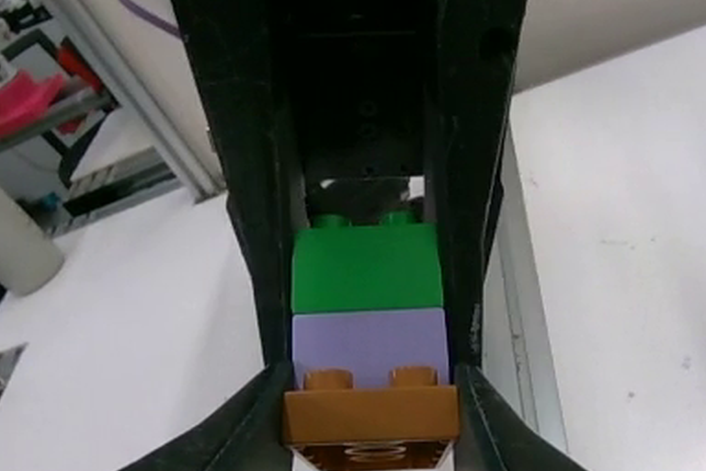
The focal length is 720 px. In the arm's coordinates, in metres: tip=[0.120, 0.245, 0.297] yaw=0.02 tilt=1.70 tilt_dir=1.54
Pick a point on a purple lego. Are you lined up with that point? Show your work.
Purple lego: at (368, 343)
Going straight down, the gripper lands at: (373, 379)
Error right in the picture ≈ 0.002 m
Error up in the picture ≈ 0.004 m
Picture right, in the arm's axes = (cos(yaw), sin(yaw)) = (cos(0.02), sin(0.02)) = (1.000, 0.020)
Picture up, in the arm's axes = (-sin(yaw), cos(yaw)) = (-0.020, 1.000)
Move = error right · picture right + error up · picture up = 0.002 · (1.000, 0.020) + 0.004 · (-0.020, 1.000) = (0.002, 0.004) m
New position = tip + move = (0.120, 0.245) + (0.002, 0.004) = (0.122, 0.249) m
Length of the move = √(0.002² + 0.004²) = 0.004 m
Lined up (within 0.02 m)? 0.004 < 0.02, so yes
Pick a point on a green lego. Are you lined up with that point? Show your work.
Green lego: at (346, 265)
Going straight down, the gripper lands at: (373, 379)
Error right in the picture ≈ -0.001 m
Error up in the picture ≈ 0.020 m
Picture right, in the arm's axes = (cos(yaw), sin(yaw)) = (cos(0.02), sin(0.02)) = (1.000, 0.020)
Picture up, in the arm's axes = (-sin(yaw), cos(yaw)) = (-0.020, 1.000)
Move = error right · picture right + error up · picture up = -0.001 · (1.000, 0.020) + 0.020 · (-0.020, 1.000) = (-0.001, 0.020) m
New position = tip + move = (0.120, 0.245) + (-0.001, 0.020) = (0.119, 0.265) m
Length of the move = √((-0.001)² + 0.020²) = 0.02002 m
Lined up (within 0.02 m)? 0.02002 ≥ 0.02, so no
